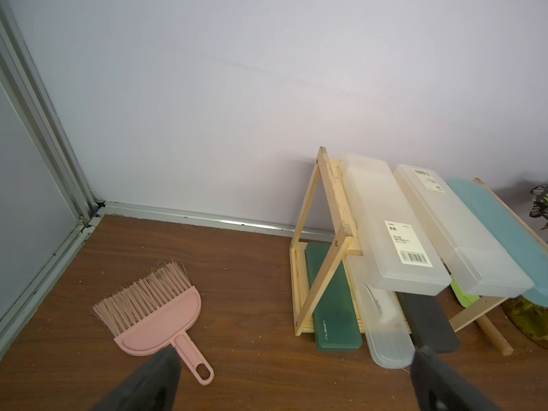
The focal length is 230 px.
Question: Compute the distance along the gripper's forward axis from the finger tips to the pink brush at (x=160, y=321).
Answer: 7.3 inches or so.

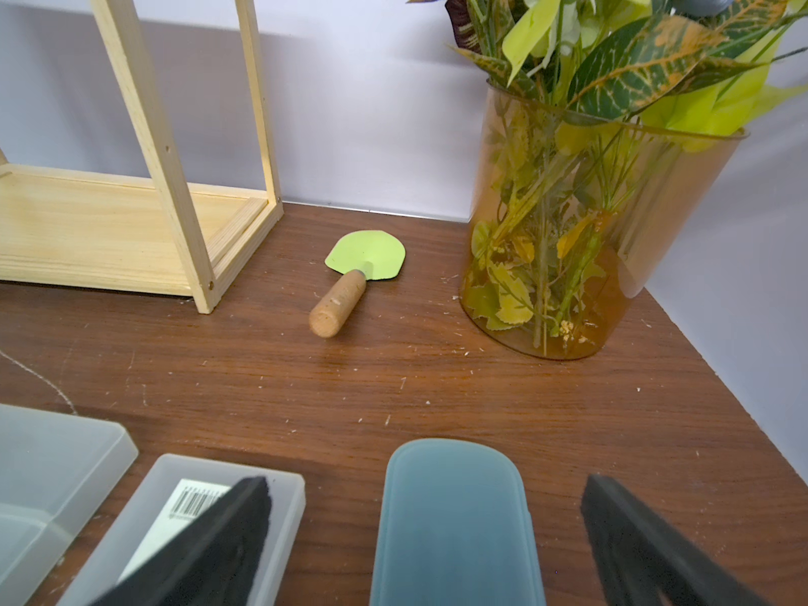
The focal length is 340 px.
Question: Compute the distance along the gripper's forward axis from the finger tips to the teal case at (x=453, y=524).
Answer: 1.6 inches or so.

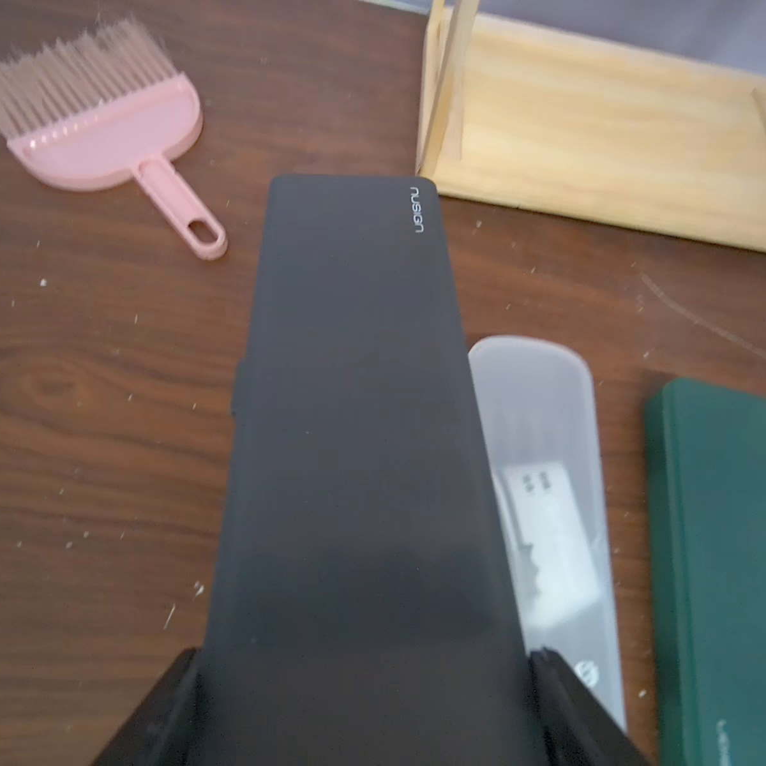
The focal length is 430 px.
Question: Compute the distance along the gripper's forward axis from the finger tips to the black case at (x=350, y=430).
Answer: 1.2 inches or so.

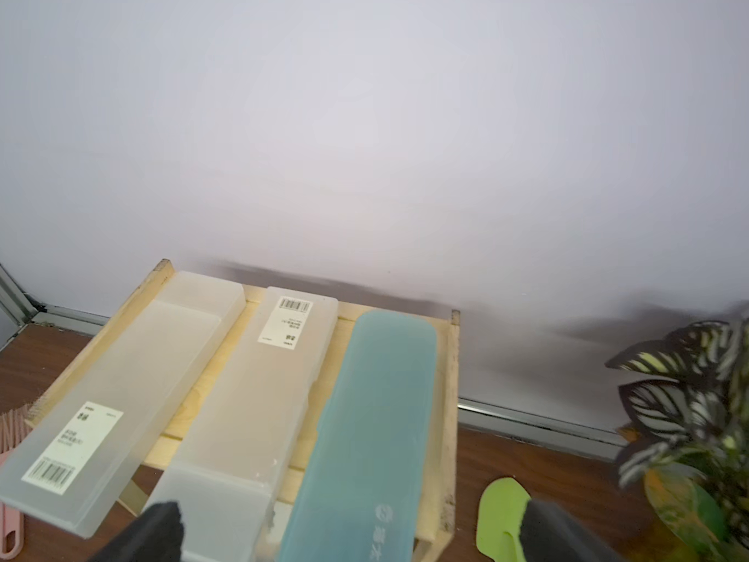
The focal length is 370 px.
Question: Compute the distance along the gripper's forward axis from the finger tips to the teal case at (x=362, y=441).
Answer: 5.6 inches or so.

